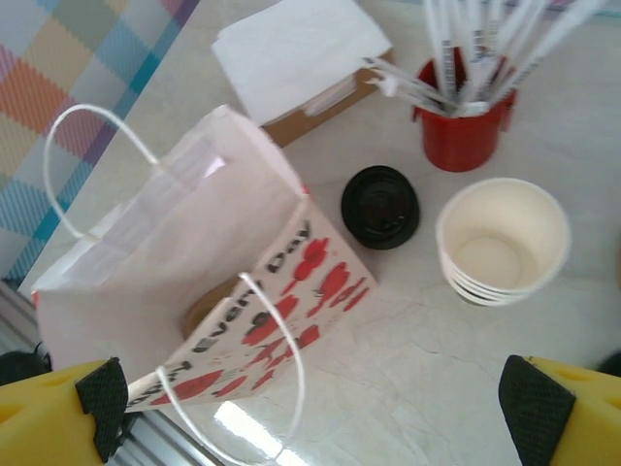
From the jaws, how far left or right is the bag @ (x=223, y=209)?
A. left: 8.3 centimetres
B. right: 8.3 centimetres
Answer: A. left: 8.3 centimetres
How far ahead along the tool axis is the bag @ (x=223, y=209) from the TCP?
A. 13.4 centimetres
B. 27.6 centimetres
Answer: B. 27.6 centimetres
